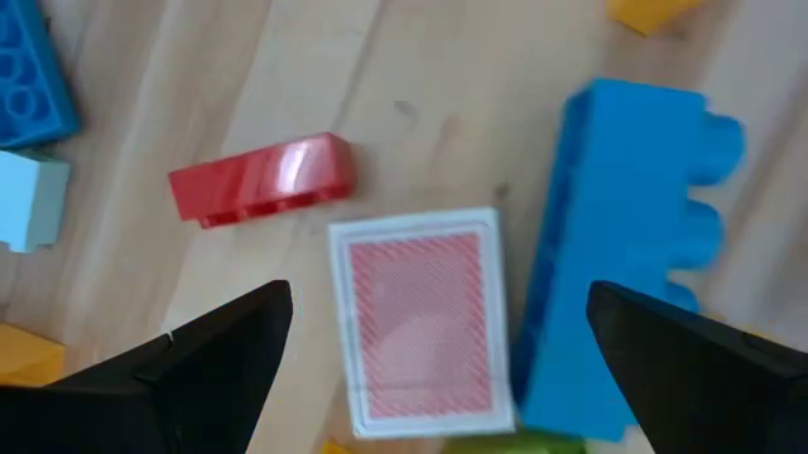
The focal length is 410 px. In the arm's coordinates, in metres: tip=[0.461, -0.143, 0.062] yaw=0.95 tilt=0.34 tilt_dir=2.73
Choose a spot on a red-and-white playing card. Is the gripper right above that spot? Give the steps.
Red-and-white playing card: at (421, 319)
Spot straight below the gripper: (442, 276)
Offset right in the image ≈ -0.009 m
Offset up in the image ≈ -0.019 m
Image right, in the arm's axes = (cos(yaw), sin(yaw)) = (cos(0.95), sin(0.95)) = (0.582, 0.813)
Image up, in the arm's axes = (-sin(yaw), cos(yaw)) = (-0.813, 0.582)
Move = offset right × image right + offset up × image up = -0.009 × (0.582, 0.813) + (-0.019) × (-0.813, 0.582) = (0.010, -0.018) m
New position = tip + move = (0.461, -0.143) + (0.010, -0.018) = (0.471, -0.161) m
Distance to move = √(0.010² + (-0.018)²) = 0.021 m
Lined up (within 0.02 m)? 0.021 ≥ 0.02, so no
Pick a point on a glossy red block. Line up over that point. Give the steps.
Glossy red block: at (263, 180)
Spot straight below the gripper: (442, 276)
Offset right in the image ≈ -0.067 m
Offset up in the image ≈ 0.037 m
Image right, in the arm's axes = (cos(yaw), sin(yaw)) = (cos(0.95), sin(0.95)) = (0.582, 0.813)
Image up, in the arm's axes = (-sin(yaw), cos(yaw)) = (-0.813, 0.582)
Move = offset right × image right + offset up × image up = -0.067 × (0.582, 0.813) + 0.037 × (-0.813, 0.582) = (-0.069, -0.033) m
New position = tip + move = (0.461, -0.143) + (-0.069, -0.033) = (0.392, -0.176) m
Distance to move = √((-0.069)² + (-0.033)²) = 0.076 m
Lined up already (within 0.02 m)? 0.076 ≥ 0.02, so no
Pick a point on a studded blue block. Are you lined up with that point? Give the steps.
Studded blue block: at (626, 240)
Spot straight below the gripper: (442, 276)
Offset right in the image ≈ 0.066 m
Offset up in the image ≈ 0.015 m
Image right, in the arm's axes = (cos(yaw), sin(yaw)) = (cos(0.95), sin(0.95)) = (0.582, 0.813)
Image up, in the arm's axes = (-sin(yaw), cos(yaw)) = (-0.813, 0.582)
Move = offset right × image right + offset up × image up = 0.066 × (0.582, 0.813) + 0.015 × (-0.813, 0.582) = (0.026, 0.062) m
New position = tip + move = (0.461, -0.143) + (0.026, 0.062) = (0.487, -0.081) m
Distance to move = √(0.026² + 0.062²) = 0.067 m
Lined up (within 0.02 m)? 0.067 ≥ 0.02, so no
